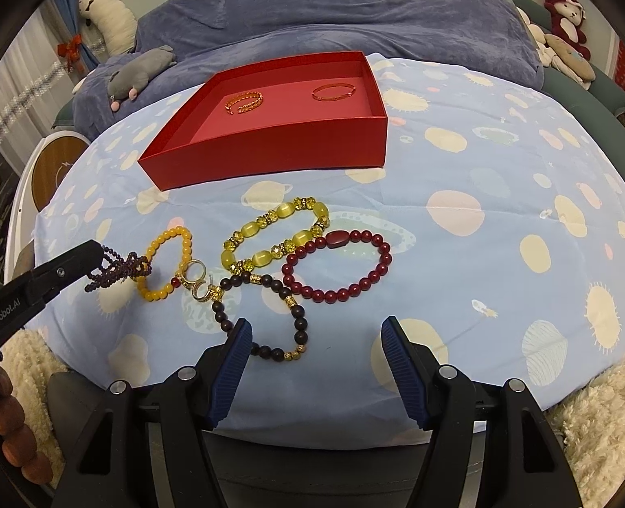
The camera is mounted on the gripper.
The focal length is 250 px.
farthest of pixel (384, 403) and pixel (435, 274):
pixel (435, 274)
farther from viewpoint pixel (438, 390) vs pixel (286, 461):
pixel (286, 461)
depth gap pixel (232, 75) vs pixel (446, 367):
25.2 centimeters
